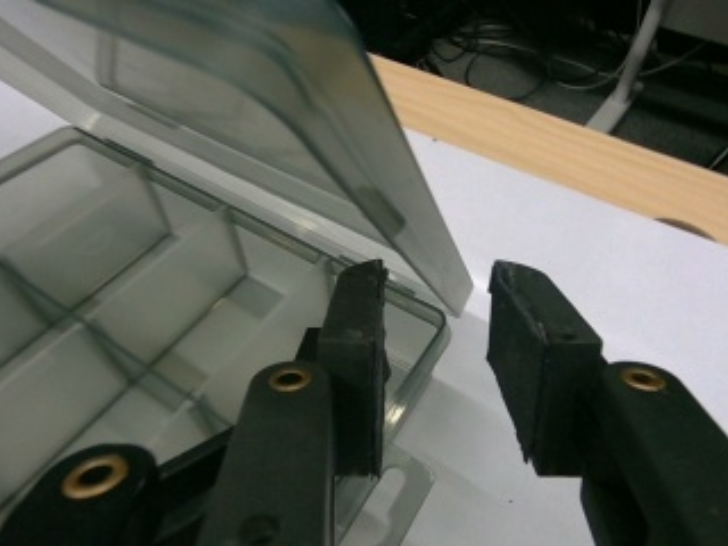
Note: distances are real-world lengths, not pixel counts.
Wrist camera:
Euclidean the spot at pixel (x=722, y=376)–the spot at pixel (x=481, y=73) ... 152.3 cm
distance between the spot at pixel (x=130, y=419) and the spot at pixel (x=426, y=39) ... 165.7 cm
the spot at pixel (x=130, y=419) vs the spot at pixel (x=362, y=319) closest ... the spot at pixel (x=362, y=319)
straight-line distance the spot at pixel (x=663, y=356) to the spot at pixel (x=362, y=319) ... 16.9 cm
